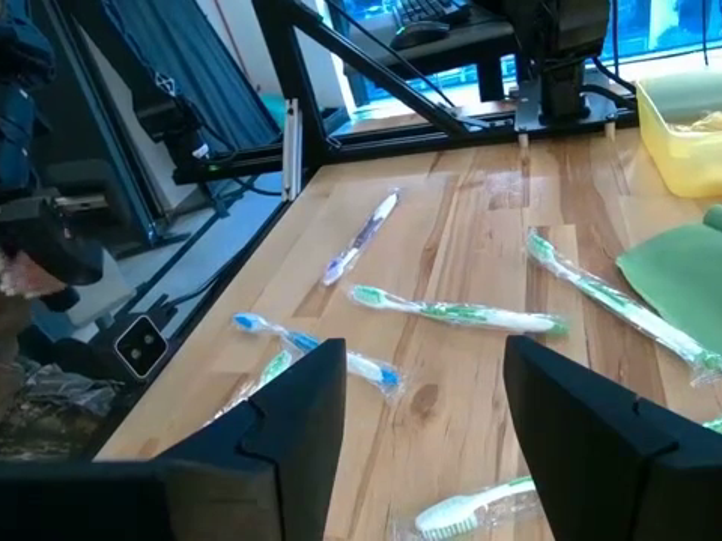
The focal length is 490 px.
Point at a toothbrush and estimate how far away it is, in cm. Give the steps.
Location: (462, 314)
Opposite edges: (350, 295), (565, 329)
Size in the image = sqrt((565 - 350)^2 + (329 - 295)^2) = 218 px
Real size ≈ 19.0 cm
Depth = focal length * real size / size in the image = 490 * 19.0 / 218 = 42.7 cm
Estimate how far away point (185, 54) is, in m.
2.705
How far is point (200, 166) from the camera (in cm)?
81.4
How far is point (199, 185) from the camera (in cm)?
302.6
